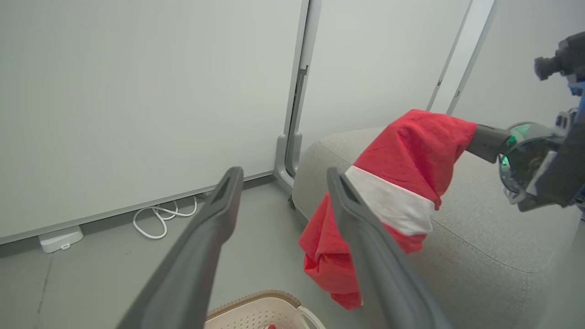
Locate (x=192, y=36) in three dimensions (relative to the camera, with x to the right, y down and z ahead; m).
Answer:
(-0.251, -0.307, 0.551)

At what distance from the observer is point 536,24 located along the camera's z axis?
943 millimetres

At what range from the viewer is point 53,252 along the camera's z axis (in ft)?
1.857

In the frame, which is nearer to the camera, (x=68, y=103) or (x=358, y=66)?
(x=68, y=103)

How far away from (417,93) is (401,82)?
0.729 feet

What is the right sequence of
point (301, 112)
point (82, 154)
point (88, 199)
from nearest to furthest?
point (82, 154) < point (88, 199) < point (301, 112)

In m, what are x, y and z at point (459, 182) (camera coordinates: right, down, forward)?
(0.342, 0.050, 0.450)

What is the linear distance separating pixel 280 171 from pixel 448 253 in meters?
0.670

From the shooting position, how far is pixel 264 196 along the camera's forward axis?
901 millimetres

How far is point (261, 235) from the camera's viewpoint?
2.392 feet

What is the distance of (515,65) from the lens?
3.421 ft

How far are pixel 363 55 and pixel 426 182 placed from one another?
34.39 inches

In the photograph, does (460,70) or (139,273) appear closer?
(139,273)

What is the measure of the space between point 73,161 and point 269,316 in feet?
1.910

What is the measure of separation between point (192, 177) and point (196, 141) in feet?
0.423

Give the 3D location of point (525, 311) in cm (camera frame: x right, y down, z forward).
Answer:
(33.8, 22.4, 29.8)

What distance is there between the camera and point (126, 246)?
24.47 inches

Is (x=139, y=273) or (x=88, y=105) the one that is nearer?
(x=88, y=105)

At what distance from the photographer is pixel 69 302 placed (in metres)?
0.470

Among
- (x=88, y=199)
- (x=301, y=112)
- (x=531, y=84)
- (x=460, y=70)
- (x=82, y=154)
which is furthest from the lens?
(x=460, y=70)

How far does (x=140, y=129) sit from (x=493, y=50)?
1.611 m

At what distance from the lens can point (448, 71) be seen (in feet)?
4.312

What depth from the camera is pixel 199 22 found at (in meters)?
0.544
